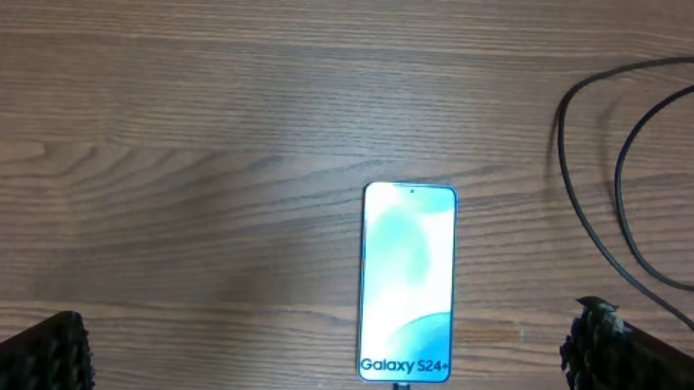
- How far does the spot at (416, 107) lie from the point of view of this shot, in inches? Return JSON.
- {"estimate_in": 15.4}
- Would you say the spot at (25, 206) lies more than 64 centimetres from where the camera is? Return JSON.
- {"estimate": false}
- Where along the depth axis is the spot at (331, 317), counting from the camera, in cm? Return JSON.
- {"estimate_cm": 38.1}
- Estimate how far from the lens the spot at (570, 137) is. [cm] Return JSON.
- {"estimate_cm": 41.0}
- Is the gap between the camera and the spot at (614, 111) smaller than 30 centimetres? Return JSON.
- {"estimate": false}
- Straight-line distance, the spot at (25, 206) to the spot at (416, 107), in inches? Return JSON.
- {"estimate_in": 12.7}
